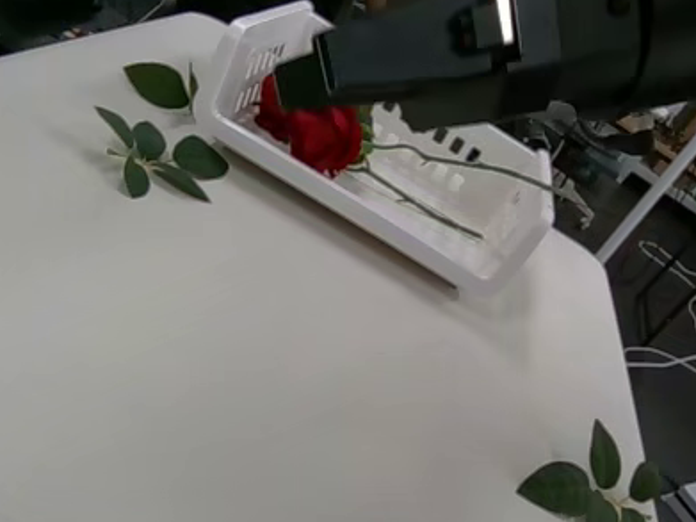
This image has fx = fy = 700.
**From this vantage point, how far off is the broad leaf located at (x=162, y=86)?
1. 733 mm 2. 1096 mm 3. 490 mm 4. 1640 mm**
1

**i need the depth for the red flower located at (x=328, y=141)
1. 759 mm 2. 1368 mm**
1

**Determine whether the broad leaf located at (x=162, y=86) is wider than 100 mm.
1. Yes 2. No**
2

